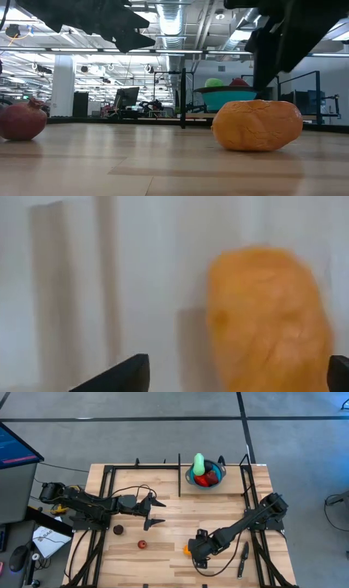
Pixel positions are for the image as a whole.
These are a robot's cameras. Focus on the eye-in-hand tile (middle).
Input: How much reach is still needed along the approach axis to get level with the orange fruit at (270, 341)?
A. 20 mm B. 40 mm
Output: A.
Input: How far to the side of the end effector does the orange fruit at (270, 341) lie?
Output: Right by 14 mm
